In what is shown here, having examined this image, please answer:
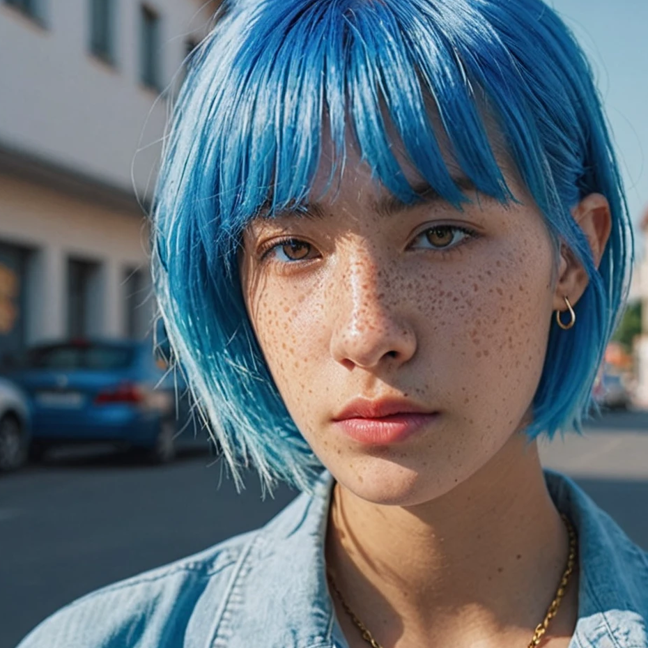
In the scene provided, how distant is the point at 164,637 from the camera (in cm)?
133

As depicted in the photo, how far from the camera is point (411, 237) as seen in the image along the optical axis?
1243mm

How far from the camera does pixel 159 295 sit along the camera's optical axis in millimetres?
1505

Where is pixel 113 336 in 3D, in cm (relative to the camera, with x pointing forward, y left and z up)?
(2026, 389, -23)

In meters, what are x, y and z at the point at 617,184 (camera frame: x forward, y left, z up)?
(1.45, -0.39, 0.18)

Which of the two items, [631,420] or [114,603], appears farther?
[631,420]

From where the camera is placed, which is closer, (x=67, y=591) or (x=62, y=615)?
(x=62, y=615)

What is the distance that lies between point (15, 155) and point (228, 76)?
14.6 metres

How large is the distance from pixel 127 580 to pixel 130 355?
10642mm

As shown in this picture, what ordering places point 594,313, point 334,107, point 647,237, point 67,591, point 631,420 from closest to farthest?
point 334,107 → point 594,313 → point 67,591 → point 631,420 → point 647,237

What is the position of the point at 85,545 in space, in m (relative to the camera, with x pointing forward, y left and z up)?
(6.62, 1.45, -1.35)

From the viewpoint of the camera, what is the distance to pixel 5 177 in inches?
640

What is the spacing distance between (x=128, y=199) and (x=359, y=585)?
1835 centimetres

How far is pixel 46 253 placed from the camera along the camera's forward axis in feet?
58.2

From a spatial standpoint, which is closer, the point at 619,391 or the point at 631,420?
the point at 631,420

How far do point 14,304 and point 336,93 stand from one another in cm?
1656

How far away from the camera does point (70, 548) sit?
258 inches

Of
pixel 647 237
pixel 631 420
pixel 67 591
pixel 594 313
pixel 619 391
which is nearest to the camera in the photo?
pixel 594 313

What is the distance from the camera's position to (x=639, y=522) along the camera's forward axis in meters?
7.73

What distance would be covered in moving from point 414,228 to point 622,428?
23888 mm

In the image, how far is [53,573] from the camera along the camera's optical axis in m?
5.79

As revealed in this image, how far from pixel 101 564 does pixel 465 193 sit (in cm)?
514

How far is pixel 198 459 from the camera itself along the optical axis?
12.8 m
